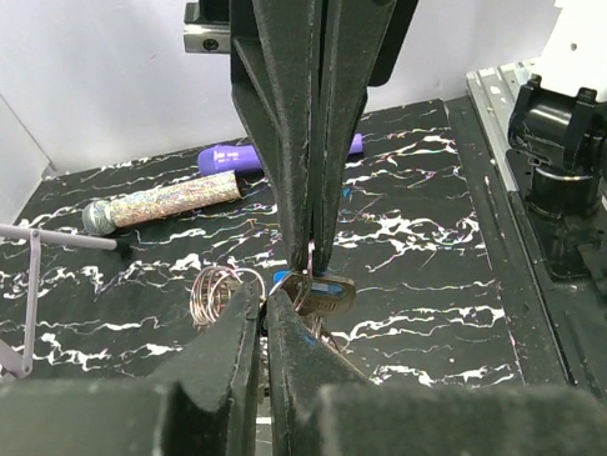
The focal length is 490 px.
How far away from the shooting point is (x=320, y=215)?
143 mm

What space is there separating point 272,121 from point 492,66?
67.6 centimetres

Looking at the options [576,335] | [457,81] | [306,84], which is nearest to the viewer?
[306,84]

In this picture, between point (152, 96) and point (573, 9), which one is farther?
point (152, 96)

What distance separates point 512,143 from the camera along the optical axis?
47.5 cm

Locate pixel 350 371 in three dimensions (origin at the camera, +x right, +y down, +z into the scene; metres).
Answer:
(0.008, 0.025, 0.086)

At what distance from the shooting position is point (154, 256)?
0.636 meters

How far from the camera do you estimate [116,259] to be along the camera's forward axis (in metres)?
0.651

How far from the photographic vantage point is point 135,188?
2.502 ft

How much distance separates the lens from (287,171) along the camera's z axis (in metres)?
0.139

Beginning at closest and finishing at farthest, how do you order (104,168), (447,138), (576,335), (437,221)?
1. (576,335)
2. (437,221)
3. (447,138)
4. (104,168)

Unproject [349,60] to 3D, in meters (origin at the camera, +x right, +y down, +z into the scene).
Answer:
(0.012, -0.044, 0.130)

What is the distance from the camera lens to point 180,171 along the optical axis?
2.504 feet

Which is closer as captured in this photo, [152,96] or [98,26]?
[98,26]

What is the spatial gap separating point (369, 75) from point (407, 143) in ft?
1.835

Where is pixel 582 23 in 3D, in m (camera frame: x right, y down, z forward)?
(0.218, -0.160, 0.397)

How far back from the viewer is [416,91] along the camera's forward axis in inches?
29.29

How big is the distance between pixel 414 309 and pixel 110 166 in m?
0.592

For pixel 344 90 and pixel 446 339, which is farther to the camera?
pixel 446 339

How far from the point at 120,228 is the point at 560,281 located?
554 millimetres

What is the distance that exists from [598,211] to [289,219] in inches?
18.50

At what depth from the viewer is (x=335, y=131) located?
0.446 ft

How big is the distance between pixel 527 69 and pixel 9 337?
0.798m
